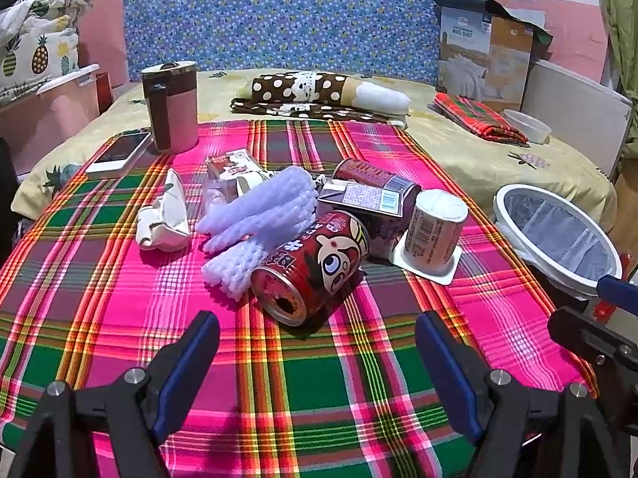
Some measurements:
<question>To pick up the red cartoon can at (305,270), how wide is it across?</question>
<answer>about 46 mm</answer>
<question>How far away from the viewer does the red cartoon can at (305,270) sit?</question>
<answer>about 186 mm</answer>
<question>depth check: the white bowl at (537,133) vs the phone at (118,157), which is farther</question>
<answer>the white bowl</answer>
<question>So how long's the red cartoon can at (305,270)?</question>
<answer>about 96 mm</answer>
